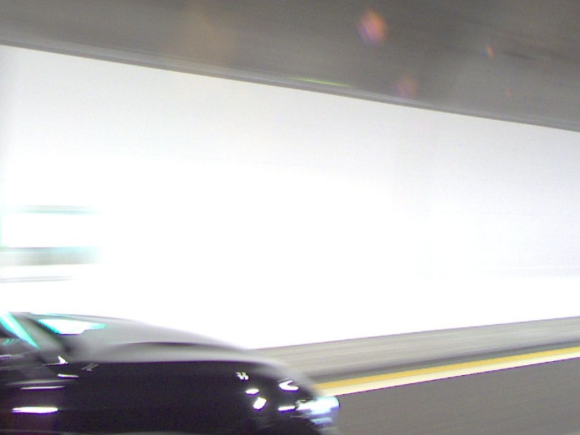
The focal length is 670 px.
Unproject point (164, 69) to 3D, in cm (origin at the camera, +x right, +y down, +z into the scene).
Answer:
(-134, -151, 700)

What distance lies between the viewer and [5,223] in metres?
6.10

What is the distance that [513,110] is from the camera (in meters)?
11.2

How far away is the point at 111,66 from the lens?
259 inches

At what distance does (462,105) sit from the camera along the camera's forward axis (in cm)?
1036

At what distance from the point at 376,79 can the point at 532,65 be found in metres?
3.14

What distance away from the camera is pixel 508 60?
10566mm

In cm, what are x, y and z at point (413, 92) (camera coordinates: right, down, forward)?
(159, -162, 960)

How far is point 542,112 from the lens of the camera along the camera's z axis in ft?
38.2

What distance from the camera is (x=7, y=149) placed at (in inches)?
241

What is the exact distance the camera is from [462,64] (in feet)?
32.7

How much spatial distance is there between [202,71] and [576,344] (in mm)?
5766

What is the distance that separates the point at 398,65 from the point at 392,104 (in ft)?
1.61

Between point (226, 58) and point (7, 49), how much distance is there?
251 cm

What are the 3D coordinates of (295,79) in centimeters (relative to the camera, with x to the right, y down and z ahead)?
(2, -159, 820)

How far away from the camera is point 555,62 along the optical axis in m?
11.2
